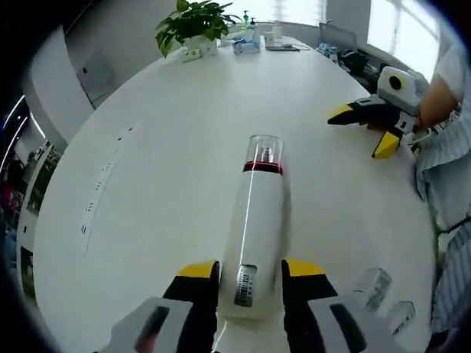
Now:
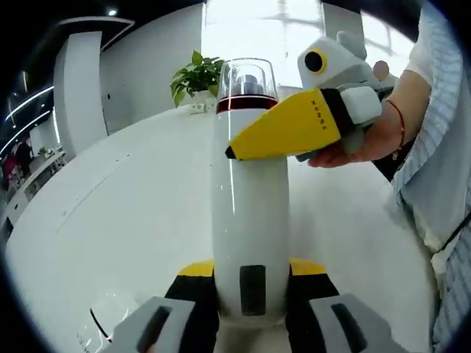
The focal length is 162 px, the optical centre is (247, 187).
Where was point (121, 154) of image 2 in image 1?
[121, 128]
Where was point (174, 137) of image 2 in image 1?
[178, 93]
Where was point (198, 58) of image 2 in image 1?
[184, 4]
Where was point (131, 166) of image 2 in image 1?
[141, 142]
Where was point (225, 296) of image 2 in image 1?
moved
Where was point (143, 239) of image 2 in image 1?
[202, 240]
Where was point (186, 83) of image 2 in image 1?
[174, 31]
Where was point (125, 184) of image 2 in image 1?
[143, 169]
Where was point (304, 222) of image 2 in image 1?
[353, 196]
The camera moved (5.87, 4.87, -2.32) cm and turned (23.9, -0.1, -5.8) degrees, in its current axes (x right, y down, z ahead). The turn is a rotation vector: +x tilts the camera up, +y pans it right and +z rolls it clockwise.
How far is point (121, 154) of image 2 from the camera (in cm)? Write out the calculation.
In image 1: (121, 128)
Lens distortion: too large to triangulate
Depth ≈ 35.5 cm
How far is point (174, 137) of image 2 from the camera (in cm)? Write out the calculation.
In image 1: (178, 93)
Lens distortion: too large to triangulate
Depth ≈ 43.0 cm
